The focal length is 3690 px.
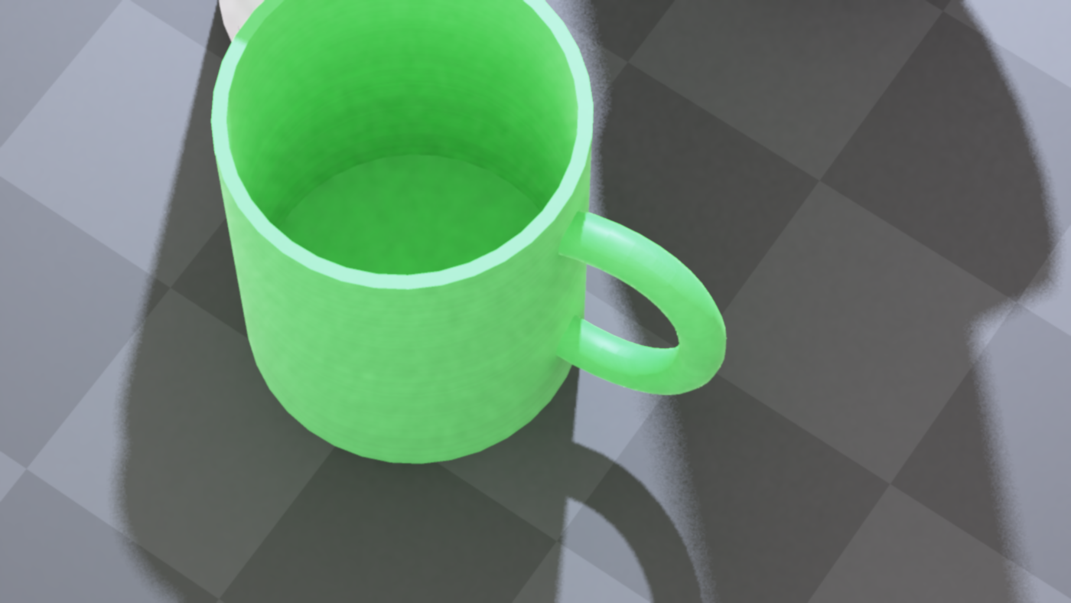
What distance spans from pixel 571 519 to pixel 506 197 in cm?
7.8

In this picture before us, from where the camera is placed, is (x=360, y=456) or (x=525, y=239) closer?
(x=525, y=239)

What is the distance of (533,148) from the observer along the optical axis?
32.34 inches

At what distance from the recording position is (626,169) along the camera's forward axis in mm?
856

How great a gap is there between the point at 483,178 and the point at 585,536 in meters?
0.089

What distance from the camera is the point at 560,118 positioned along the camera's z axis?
0.787 m

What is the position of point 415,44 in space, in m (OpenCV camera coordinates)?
(-0.026, -0.056, 0.801)

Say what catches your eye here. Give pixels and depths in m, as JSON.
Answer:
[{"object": "mug", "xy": [428, 189], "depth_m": 0.850}]

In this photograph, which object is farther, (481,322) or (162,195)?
(162,195)

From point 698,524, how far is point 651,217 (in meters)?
0.076

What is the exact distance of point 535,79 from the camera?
78.9 cm

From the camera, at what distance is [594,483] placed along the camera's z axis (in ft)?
2.711

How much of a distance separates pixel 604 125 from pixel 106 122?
0.382 ft

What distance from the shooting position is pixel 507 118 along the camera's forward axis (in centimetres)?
81.9

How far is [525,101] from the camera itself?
2.636 ft

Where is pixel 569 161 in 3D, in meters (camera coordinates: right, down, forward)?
(0.007, -0.030, 0.793)

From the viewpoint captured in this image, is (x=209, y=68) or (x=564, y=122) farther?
(x=209, y=68)

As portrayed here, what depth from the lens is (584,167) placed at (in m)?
0.747
